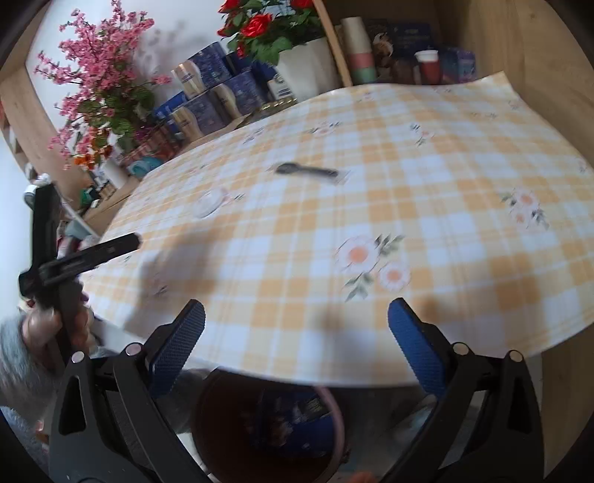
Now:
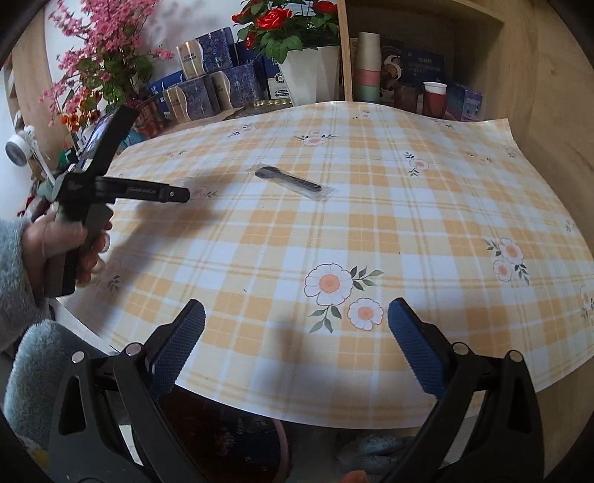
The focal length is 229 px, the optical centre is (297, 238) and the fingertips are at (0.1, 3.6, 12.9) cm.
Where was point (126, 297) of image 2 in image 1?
[175, 303]
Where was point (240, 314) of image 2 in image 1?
[281, 296]
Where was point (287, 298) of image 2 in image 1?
[322, 274]
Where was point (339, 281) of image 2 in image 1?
[366, 250]
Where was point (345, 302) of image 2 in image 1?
[374, 268]
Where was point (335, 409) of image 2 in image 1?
[376, 368]
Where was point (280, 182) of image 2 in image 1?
[300, 175]
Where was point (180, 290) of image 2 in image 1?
[224, 286]
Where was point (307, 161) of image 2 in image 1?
[321, 151]
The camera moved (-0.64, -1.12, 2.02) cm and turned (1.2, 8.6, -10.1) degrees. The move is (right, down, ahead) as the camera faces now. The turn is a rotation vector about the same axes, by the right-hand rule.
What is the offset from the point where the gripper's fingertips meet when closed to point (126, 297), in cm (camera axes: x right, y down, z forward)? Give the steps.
Same point in image 1: (175, 303)
Lens distortion: too large to triangulate
Depth by eye ≈ 19.0 cm
Right of the camera ≈ -18.5 cm
Down from the camera ≈ 6.4 cm
From the fingertips = (right, down, depth) − fingertips = (-18.5, 6.4, 19.0) − (0.1, 3.6, 12.9) = (-18.6, 2.8, 6.1) cm
Between the fingers? no
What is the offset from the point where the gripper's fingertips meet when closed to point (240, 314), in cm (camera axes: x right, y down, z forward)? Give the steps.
Same point in image 1: (281, 296)
Lens distortion: too large to triangulate
Depth by eye ≈ 17.1 cm
Right of the camera ≈ -4.6 cm
Down from the camera ≈ 6.0 cm
From the fingertips = (right, down, depth) − fingertips = (-4.6, 6.0, 17.1) − (0.1, 3.6, 12.9) = (-4.7, 2.4, 4.2) cm
Between the fingers? no
